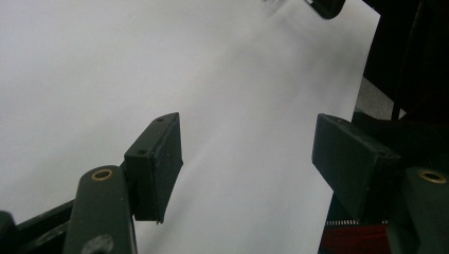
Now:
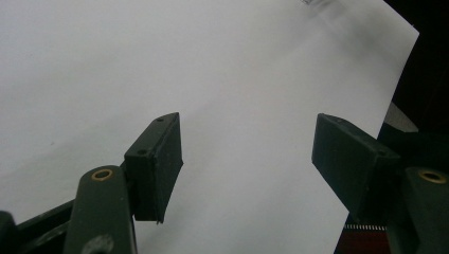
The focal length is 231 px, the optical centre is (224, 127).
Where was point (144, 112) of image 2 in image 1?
[87, 161]
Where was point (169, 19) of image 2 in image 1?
[109, 44]
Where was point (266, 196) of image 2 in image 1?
[235, 228]
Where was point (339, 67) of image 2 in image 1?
[302, 66]
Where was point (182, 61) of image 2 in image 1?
[128, 92]
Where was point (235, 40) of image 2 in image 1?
[187, 56]
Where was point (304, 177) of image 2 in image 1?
[274, 197]
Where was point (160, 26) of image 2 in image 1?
[98, 55]
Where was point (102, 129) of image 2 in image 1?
[36, 193]
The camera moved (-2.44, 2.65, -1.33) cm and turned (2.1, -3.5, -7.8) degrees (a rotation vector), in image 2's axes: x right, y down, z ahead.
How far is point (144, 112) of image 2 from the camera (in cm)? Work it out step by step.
In image 1: (87, 161)
Lens distortion: small
With the camera's turn undone = (87, 161) rotated by (-2.1, 3.5, 7.8) degrees = (101, 151)
Disparity in x = 101 - 144 = -43 px
Pixels from centre = 101 - 224 = -123 px
Depth = (focal length * move right - pixels from centre * move ahead) / disparity = (231 * (-2.44) - (-123) * (-1.33)) / (-43) = (-563.64 - 163.59) / (-43) = -727.23 / (-43) = 16.9 cm
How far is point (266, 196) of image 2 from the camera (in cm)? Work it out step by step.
In image 1: (235, 228)
Lens distortion: small
With the camera's turn undone = (235, 228) rotated by (-2.1, 3.5, 7.8) degrees = (235, 240)
Disparity in y = 240 - 196 = 44 px
Pixels from centre = 240 - 127 = 113 px
Depth = (focal length * move down - pixels from centre * move ahead) / disparity = (231 * 2.65 - 113 * (-1.33)) / 44 = (612.15 - (-150.29)) / 44 = 762.44 / 44 = 17.3 cm
